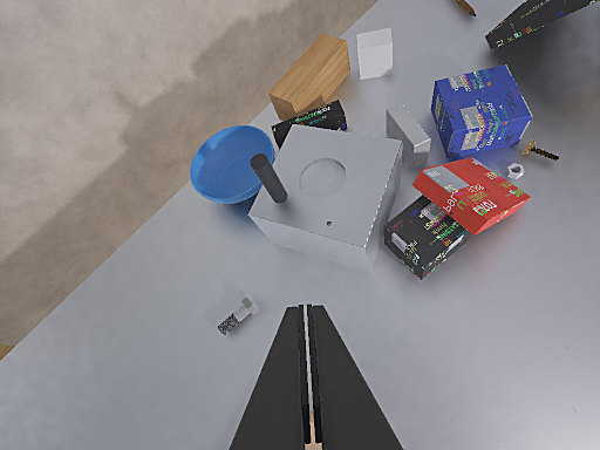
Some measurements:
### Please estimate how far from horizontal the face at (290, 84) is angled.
approximately 0 deg

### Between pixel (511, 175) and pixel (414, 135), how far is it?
approximately 4.0 inches

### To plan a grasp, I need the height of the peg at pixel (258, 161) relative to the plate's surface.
approximately 2.1 inches

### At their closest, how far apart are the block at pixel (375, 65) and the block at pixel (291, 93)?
approximately 0.5 inches

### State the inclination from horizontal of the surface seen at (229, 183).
approximately 2 deg

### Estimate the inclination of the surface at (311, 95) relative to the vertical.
approximately 0 deg

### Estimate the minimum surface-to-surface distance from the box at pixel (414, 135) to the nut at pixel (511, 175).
approximately 2.9 inches

